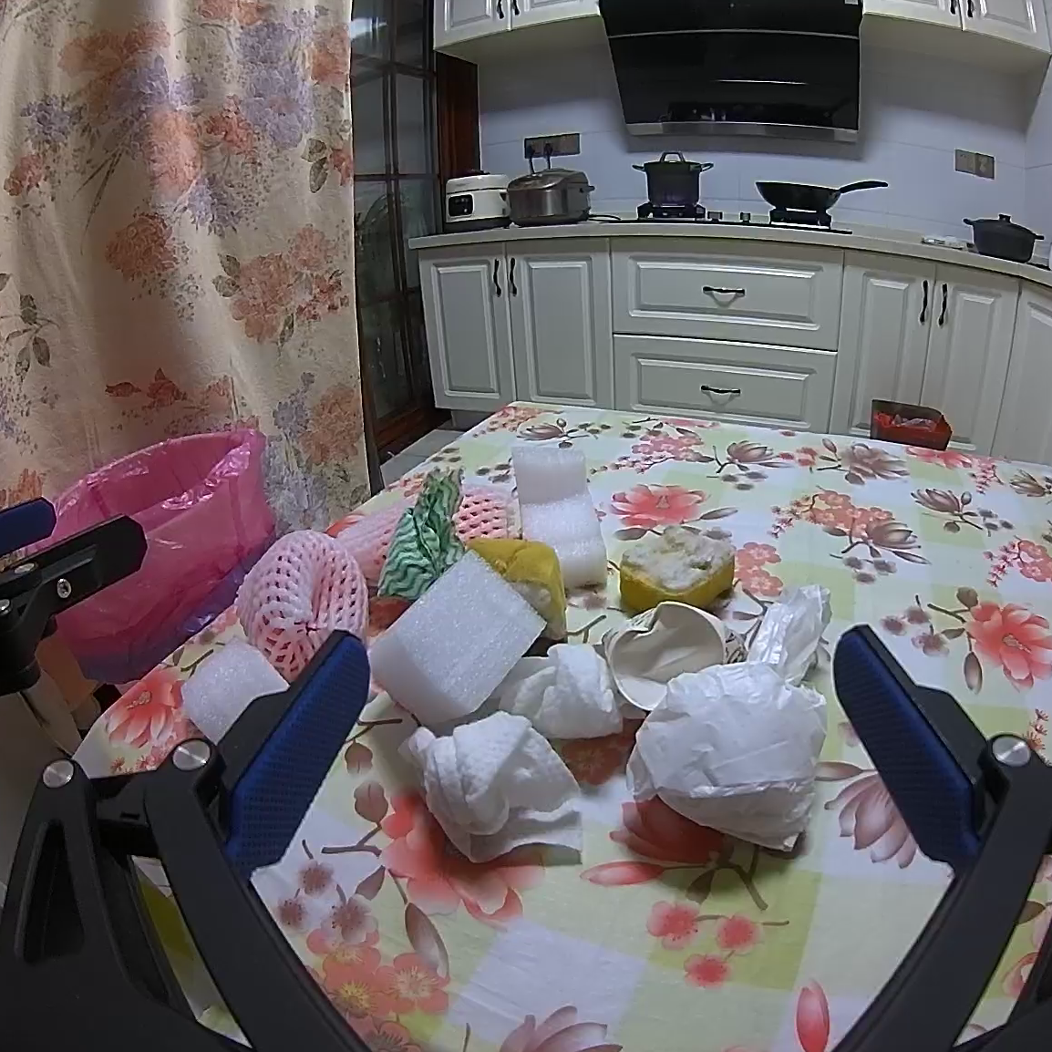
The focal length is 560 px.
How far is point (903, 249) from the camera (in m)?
1.37
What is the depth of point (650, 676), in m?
0.24
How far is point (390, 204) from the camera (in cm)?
197.9
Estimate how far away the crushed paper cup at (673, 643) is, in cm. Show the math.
True size ~ 5.4 cm
Edge pixels: (613, 683), (714, 617)
Apparent size = sqrt((714 - 613)**2 + (683 - 617)**2) = 121 px
Distance from the camera = focal length * true size / apparent size = 560 * 5.4 / 121 = 25.0 cm
